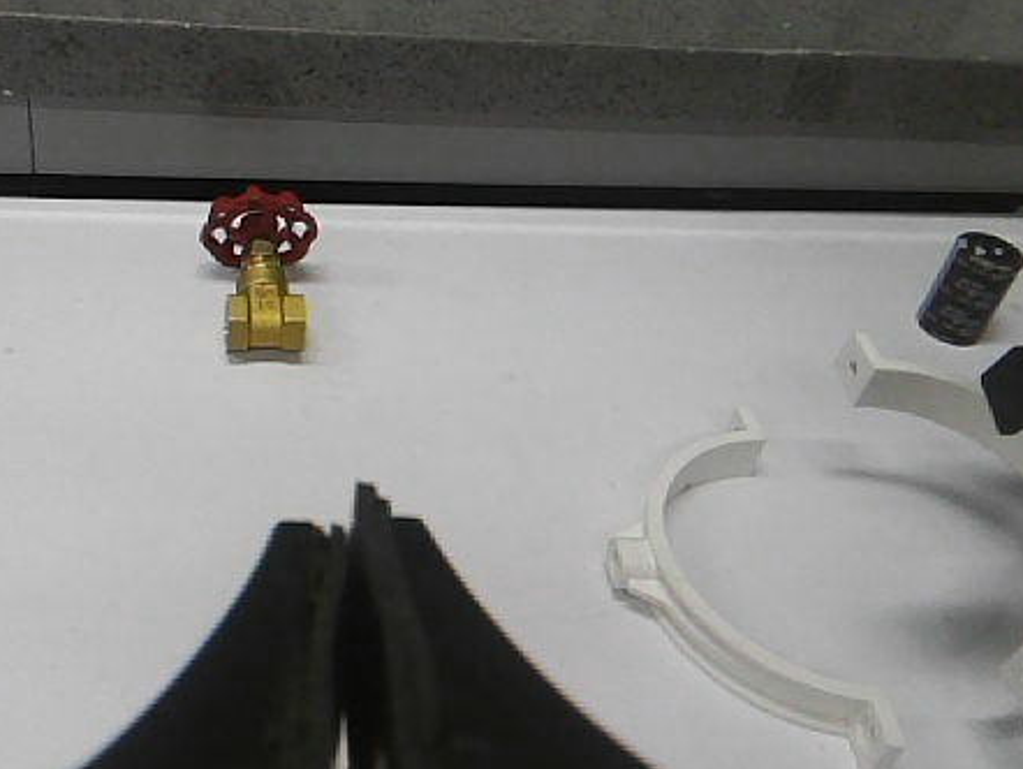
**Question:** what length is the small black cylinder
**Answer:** 53 millimetres

